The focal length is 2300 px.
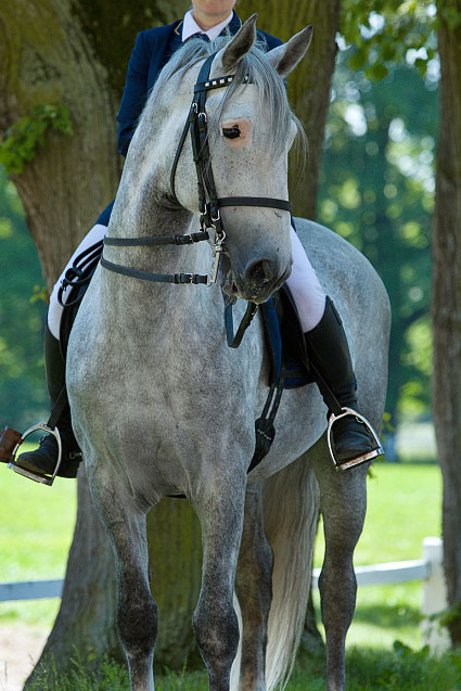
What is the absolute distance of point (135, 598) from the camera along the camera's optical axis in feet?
31.3

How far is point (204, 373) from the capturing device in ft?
29.9

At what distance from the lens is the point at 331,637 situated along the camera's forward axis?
1159cm

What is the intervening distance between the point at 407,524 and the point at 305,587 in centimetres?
3198

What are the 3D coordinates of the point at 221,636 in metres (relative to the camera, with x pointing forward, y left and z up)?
(9.28, 0.04, -1.17)

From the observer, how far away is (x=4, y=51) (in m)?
14.1

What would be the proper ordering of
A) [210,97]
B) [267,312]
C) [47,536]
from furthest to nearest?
[47,536] → [267,312] → [210,97]

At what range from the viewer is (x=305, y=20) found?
14.5m

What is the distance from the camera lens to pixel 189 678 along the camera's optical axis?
13.2 meters

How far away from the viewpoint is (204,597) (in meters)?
9.27

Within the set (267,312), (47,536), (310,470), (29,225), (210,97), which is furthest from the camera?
(47,536)

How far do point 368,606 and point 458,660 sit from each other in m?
15.0

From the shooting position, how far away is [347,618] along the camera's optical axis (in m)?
11.7

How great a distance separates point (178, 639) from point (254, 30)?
6635 millimetres

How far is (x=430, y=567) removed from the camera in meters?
20.4

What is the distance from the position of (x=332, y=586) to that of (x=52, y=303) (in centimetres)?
236

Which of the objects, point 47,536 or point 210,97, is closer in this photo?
point 210,97

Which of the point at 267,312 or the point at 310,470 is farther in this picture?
the point at 310,470

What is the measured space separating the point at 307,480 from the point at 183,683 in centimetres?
138

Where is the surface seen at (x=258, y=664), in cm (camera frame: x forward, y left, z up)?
(1162, -14, -161)

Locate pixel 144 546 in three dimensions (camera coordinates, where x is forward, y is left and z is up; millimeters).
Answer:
(9696, 361, -846)

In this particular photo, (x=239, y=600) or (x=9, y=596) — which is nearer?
(x=239, y=600)

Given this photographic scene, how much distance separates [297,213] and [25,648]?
338 inches
